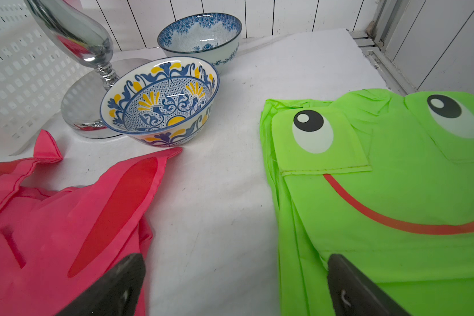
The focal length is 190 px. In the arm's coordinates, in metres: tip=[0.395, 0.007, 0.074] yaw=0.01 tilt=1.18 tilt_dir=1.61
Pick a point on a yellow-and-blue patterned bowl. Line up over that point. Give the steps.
Yellow-and-blue patterned bowl: at (160, 101)
Where the gripper would land: (244, 287)
Gap right in the picture ~ -0.103 m
Gap up in the picture ~ 0.185 m
Picture right, in the arm's axes = (cos(yaw), sin(yaw)) = (cos(0.01), sin(0.01)) = (1.000, 0.010)
Picture up, in the arm's axes = (-sin(yaw), cos(yaw)) = (-0.010, 1.000)
Move = gap right * picture right + gap up * picture up = -0.103 * (1.000, 0.010) + 0.185 * (-0.010, 1.000) = (-0.105, 0.184) m
Target = tip + move = (0.395, 0.007) + (-0.105, 0.184) = (0.290, 0.191) m
Distance to move = sqrt((-0.105)**2 + 0.184**2) = 0.212 m
Lined up before the move (within 0.02 m)? 0.212 >= 0.02, so no
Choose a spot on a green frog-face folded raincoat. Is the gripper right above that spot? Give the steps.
Green frog-face folded raincoat: at (399, 191)
Where the gripper would land: (244, 287)
Gap right in the picture ~ 0.123 m
Gap up in the picture ~ 0.055 m
Picture right, in the arm's axes = (cos(yaw), sin(yaw)) = (cos(0.01), sin(0.01)) = (1.000, 0.010)
Picture up, in the arm's axes = (-sin(yaw), cos(yaw)) = (-0.010, 1.000)
Move = gap right * picture right + gap up * picture up = 0.123 * (1.000, 0.010) + 0.055 * (-0.010, 1.000) = (0.122, 0.056) m
Target = tip + move = (0.395, 0.007) + (0.122, 0.056) = (0.517, 0.063) m
Distance to move = sqrt(0.122**2 + 0.056**2) = 0.134 m
Lined up (within 0.02 m)? 0.134 >= 0.02, so no
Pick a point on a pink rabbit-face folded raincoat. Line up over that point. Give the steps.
Pink rabbit-face folded raincoat: at (40, 236)
Where the gripper would land: (244, 287)
Gap right in the picture ~ -0.161 m
Gap up in the picture ~ 0.030 m
Picture right, in the arm's axes = (cos(yaw), sin(yaw)) = (cos(0.01), sin(0.01)) = (1.000, 0.010)
Picture up, in the arm's axes = (-sin(yaw), cos(yaw)) = (-0.010, 1.000)
Move = gap right * picture right + gap up * picture up = -0.161 * (1.000, 0.010) + 0.030 * (-0.010, 1.000) = (-0.161, 0.028) m
Target = tip + move = (0.395, 0.007) + (-0.161, 0.028) = (0.234, 0.035) m
Distance to move = sqrt((-0.161)**2 + 0.028**2) = 0.163 m
Lined up before the move (within 0.02 m)? 0.163 >= 0.02, so no
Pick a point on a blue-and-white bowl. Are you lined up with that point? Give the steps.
Blue-and-white bowl: at (202, 36)
Where the gripper would land: (244, 287)
Gap right in the picture ~ -0.059 m
Gap up in the picture ~ 0.309 m
Picture right, in the arm's axes = (cos(yaw), sin(yaw)) = (cos(0.01), sin(0.01)) = (1.000, 0.010)
Picture up, in the arm's axes = (-sin(yaw), cos(yaw)) = (-0.010, 1.000)
Move = gap right * picture right + gap up * picture up = -0.059 * (1.000, 0.010) + 0.309 * (-0.010, 1.000) = (-0.062, 0.308) m
Target = tip + move = (0.395, 0.007) + (-0.062, 0.308) = (0.333, 0.315) m
Distance to move = sqrt((-0.062)**2 + 0.308**2) = 0.314 m
Lined up (within 0.02 m)? 0.314 >= 0.02, so no
